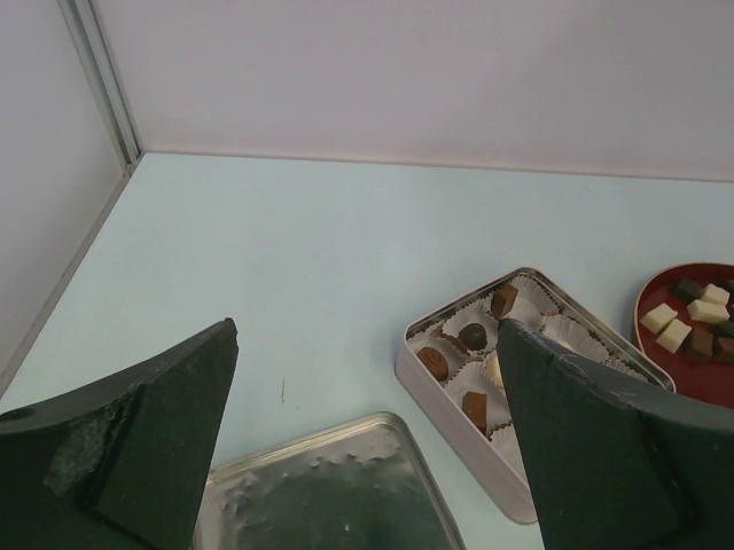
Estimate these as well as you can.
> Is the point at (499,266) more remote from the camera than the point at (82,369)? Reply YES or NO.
YES.
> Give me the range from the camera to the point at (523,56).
Roughly 595 millimetres.
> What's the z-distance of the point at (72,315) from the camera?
Roughly 450 millimetres.
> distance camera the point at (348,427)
Roughly 388 millimetres.
